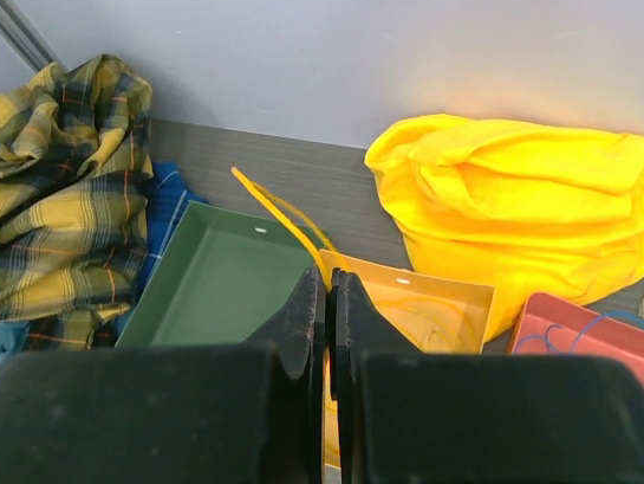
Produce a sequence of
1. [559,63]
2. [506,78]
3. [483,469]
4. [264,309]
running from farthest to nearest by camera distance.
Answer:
[264,309], [506,78], [559,63], [483,469]

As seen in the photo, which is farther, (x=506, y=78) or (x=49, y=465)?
(x=506, y=78)

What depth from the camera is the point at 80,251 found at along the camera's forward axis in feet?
1.612

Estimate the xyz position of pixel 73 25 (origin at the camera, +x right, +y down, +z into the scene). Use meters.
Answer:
(-0.321, -0.280, 0.600)

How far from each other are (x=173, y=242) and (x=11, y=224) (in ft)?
0.523

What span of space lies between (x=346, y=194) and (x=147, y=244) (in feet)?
0.840

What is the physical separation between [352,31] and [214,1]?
0.511ft

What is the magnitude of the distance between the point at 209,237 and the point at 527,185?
0.390 m

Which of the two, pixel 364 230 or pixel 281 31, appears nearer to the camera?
pixel 281 31

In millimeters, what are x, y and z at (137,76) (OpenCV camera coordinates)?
(-241, -217, 607)

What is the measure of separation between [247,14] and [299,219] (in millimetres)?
247

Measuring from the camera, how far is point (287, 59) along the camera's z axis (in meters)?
0.537

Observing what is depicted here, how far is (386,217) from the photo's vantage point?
0.584 m

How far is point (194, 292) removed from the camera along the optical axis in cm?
57.9

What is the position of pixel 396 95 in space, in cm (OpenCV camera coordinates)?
(8.7, -17.1, 53.2)

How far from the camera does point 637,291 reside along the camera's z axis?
48.6 cm

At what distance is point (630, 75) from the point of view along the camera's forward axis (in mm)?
412

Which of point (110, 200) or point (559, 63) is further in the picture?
point (110, 200)

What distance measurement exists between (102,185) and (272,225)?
0.192 m

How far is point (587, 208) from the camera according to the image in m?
0.435

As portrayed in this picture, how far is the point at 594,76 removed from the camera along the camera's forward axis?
425 mm

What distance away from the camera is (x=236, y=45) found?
1.778 ft

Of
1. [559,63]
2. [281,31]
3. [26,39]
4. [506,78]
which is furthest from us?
[26,39]
